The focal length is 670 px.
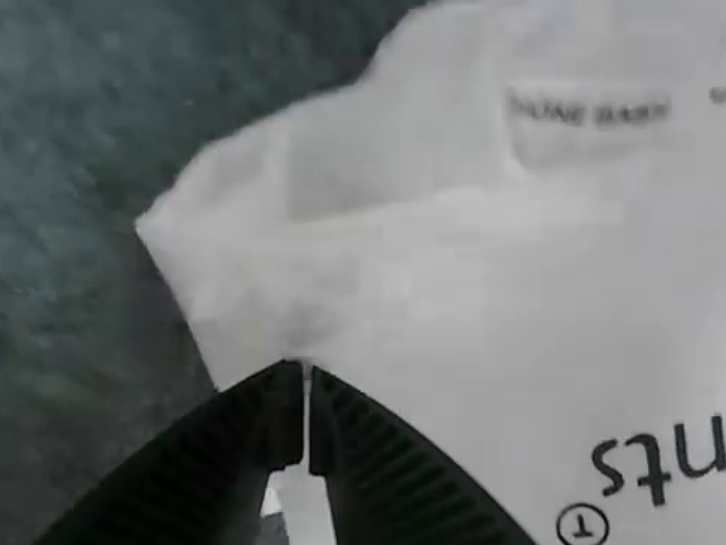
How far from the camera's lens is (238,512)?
9.8cm

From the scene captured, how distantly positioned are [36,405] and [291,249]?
79 millimetres

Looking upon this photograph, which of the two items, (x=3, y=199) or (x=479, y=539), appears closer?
(x=479, y=539)

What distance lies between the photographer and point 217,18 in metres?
0.133

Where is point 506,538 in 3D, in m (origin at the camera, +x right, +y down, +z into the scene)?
(0.018, 0.034, 0.087)

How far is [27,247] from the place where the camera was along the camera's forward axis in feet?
0.491

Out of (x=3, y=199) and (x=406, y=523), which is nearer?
(x=406, y=523)

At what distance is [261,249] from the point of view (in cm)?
14.1

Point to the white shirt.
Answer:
(533, 289)

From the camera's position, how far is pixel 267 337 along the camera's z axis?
0.147m

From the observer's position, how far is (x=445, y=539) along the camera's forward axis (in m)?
0.088

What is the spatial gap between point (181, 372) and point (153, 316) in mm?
16

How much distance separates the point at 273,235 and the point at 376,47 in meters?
0.044

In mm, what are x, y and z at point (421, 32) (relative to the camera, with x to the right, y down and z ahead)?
(11, -47, 133)

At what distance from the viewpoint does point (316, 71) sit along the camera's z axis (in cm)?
13.8

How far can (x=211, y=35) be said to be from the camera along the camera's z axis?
13.4 cm

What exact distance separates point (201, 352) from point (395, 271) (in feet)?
0.157

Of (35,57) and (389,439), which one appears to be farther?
(35,57)
